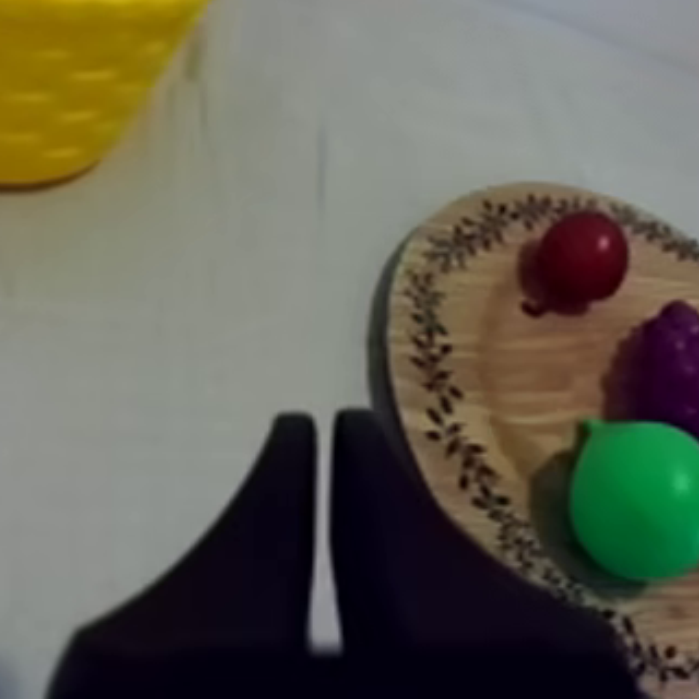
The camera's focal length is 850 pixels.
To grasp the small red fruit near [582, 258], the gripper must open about 5 centimetres.
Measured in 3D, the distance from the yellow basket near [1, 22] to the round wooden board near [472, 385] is 26 centimetres.
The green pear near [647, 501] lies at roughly 31 centimetres from the camera.
